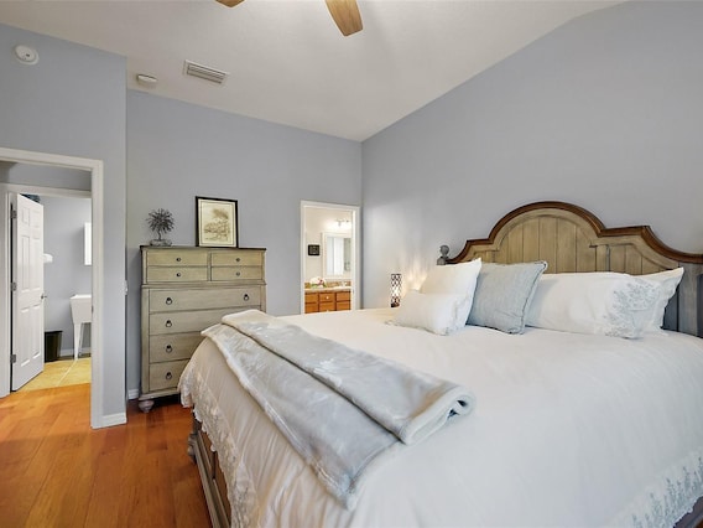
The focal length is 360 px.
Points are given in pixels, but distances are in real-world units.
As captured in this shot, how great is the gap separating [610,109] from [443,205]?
4.89ft

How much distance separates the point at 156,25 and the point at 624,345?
10.9ft

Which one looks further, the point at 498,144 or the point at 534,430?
the point at 498,144

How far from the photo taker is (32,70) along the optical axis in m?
2.63

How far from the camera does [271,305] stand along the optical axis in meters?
4.07

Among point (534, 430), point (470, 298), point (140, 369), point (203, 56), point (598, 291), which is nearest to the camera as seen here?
point (534, 430)

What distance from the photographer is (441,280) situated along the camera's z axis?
2.26 m

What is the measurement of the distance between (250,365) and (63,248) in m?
5.23

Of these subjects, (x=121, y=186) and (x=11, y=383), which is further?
(x=11, y=383)

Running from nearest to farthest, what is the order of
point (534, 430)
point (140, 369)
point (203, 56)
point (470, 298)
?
point (534, 430)
point (470, 298)
point (203, 56)
point (140, 369)

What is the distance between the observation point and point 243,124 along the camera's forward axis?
3906 mm

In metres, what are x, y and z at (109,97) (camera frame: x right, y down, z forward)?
(-1.86, -1.29, 2.83)

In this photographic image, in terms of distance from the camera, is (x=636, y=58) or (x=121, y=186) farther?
(x=121, y=186)

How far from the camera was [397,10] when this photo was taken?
223 cm

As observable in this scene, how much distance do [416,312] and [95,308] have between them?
2.43 meters

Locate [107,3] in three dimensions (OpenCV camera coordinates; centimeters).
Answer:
(-150, -161, 226)

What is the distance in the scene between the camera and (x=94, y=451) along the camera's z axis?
2.41m

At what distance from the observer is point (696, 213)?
1.79 m

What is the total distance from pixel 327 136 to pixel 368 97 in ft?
3.56

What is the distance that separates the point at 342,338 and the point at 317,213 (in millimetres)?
4940

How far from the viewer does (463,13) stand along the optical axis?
2226 mm

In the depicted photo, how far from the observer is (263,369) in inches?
52.8

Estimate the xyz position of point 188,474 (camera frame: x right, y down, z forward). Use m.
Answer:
(-0.95, 1.24, 2.14)
